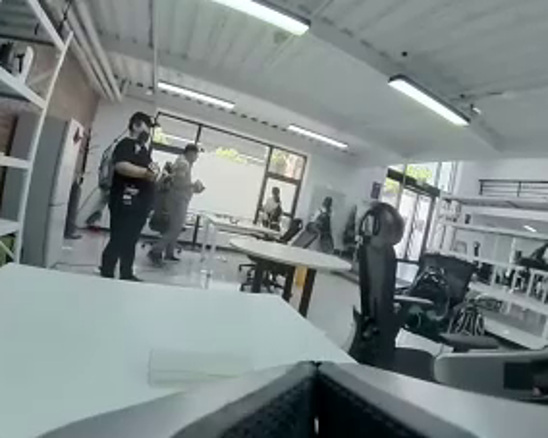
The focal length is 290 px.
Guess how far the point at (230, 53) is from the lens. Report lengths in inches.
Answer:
Close to 137.1in.
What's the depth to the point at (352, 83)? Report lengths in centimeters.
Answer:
Close to 350.4cm.
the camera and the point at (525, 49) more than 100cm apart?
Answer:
yes
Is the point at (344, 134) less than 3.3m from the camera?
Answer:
no
